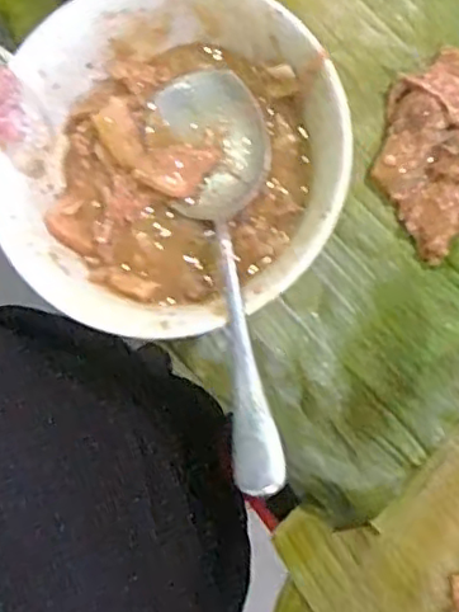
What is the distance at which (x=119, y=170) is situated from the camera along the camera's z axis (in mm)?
378

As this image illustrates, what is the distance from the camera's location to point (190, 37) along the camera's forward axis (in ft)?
1.226

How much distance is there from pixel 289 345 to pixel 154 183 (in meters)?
0.157

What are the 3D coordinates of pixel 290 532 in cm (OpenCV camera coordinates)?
(3.9, 14.4, 48.2)

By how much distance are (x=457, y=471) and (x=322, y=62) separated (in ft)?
0.893

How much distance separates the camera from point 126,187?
0.369 meters

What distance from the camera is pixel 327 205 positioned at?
326 mm

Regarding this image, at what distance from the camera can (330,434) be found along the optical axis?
45.6 cm

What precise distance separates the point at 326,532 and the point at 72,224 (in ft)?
0.825

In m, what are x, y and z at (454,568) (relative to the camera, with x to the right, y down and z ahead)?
(0.136, 0.158, 0.459)

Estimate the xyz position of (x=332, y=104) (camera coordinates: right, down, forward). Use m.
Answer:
(0.047, -0.091, 0.329)

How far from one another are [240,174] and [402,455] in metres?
0.203

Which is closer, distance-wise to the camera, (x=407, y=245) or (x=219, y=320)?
(x=219, y=320)

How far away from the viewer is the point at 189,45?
1.239 feet

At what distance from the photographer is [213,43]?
0.372 m

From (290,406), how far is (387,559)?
0.109m

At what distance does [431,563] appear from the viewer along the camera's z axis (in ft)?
1.514

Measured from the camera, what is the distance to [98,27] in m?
0.364

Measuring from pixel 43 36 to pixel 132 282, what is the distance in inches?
5.00
